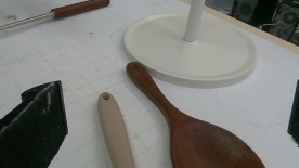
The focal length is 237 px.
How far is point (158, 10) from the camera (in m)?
0.49
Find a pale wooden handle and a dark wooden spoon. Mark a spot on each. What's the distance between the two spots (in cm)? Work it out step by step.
Pale wooden handle: pixel (118, 147), depth ≈ 20.3 cm
Dark wooden spoon: pixel (203, 158), depth ≈ 20.0 cm
Gap across the image ≈ 7.3 cm
Depth gap = 20.3 - 20.0 = 0.3 cm
Straight-line distance = sqrt(gap across the image^2 + depth gap^2) = sqrt(7.3^2 + 0.3^2) = 7.3 cm
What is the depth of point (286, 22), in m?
1.52
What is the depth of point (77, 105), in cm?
26.0
